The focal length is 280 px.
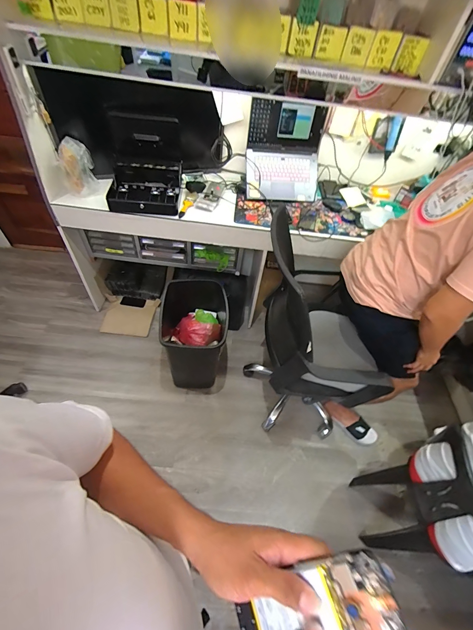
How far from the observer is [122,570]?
0.710 ft

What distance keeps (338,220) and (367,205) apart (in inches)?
9.26

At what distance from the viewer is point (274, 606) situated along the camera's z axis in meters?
0.280

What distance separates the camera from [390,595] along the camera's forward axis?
0.793ft

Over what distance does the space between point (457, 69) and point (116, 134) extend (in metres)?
1.185

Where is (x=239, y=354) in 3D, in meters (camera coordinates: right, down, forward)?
(0.016, 0.244, 1.737)

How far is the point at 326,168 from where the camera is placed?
140.8 cm

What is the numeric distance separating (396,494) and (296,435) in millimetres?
523

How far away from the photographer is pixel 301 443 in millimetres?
1452

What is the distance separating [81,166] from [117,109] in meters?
0.248

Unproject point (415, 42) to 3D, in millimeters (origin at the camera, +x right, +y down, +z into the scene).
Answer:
(596, -909, 944)

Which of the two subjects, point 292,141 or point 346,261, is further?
point 292,141

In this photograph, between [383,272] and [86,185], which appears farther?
[86,185]

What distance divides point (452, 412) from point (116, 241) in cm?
199.7

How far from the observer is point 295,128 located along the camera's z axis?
128.2cm

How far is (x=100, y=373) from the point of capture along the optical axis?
1.525 meters

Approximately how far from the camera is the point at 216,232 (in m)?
1.273

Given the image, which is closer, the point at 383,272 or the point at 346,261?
the point at 383,272

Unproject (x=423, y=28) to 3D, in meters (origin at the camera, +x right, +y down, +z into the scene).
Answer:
(0.668, -1.025, 1.013)

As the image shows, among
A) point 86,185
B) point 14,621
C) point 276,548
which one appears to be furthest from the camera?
point 86,185

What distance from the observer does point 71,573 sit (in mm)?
185

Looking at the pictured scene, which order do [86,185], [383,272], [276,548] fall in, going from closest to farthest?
[276,548] → [383,272] → [86,185]

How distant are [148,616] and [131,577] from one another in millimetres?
32
